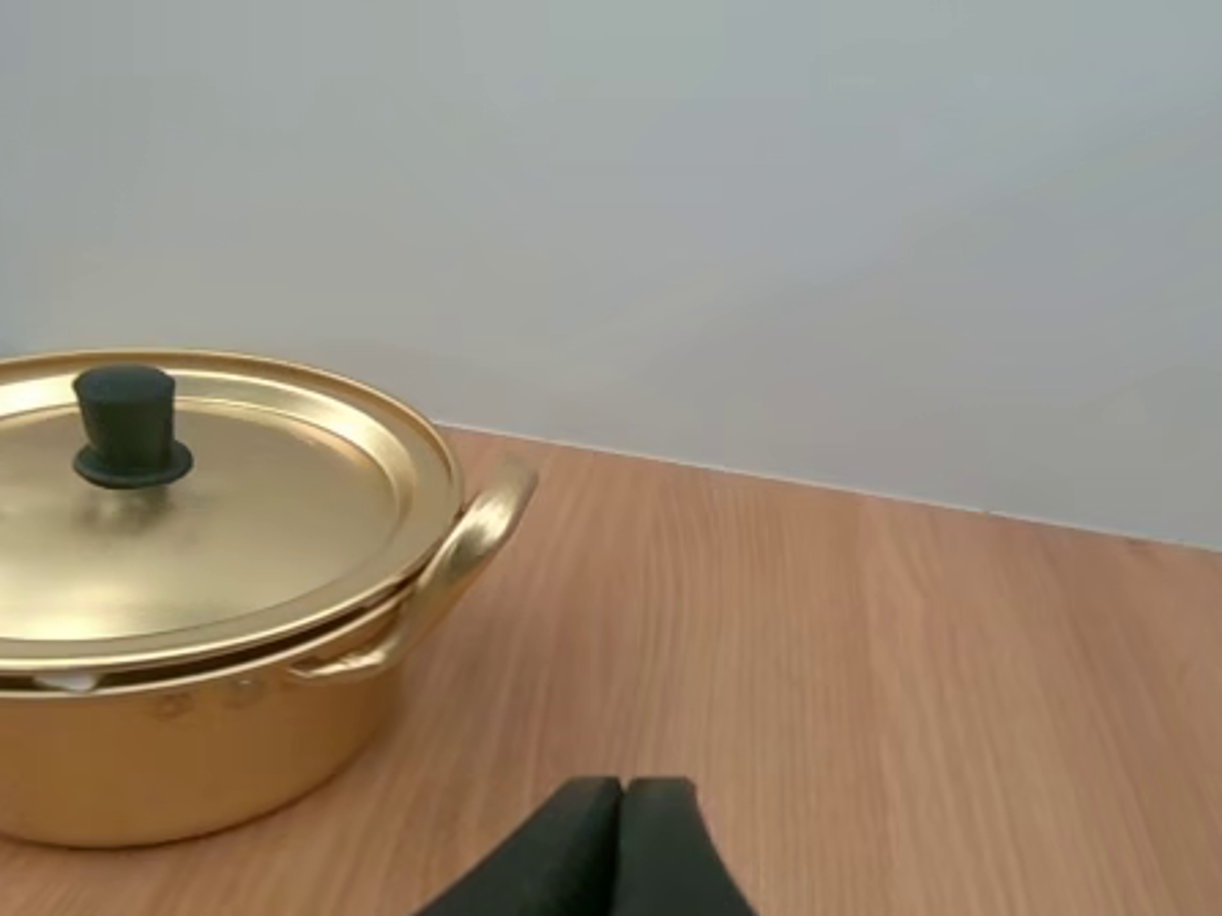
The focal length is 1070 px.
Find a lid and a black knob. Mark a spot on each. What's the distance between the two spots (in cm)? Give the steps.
Lid: at (198, 507), depth ≈ 27.0 cm
Black knob: at (132, 447), depth ≈ 26.8 cm
Gap in the image plane ≈ 2.2 cm
Depth gap = 27.0 - 26.8 = 0.2 cm
Total distance = sqrt(gap in the image plane^2 + depth gap^2) = sqrt(2.2^2 + 0.2^2) = 2.2 cm
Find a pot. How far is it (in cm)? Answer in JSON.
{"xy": [151, 583], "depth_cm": 24.3}
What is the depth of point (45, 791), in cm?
24.4
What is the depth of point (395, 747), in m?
0.313
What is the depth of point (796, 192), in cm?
43.3
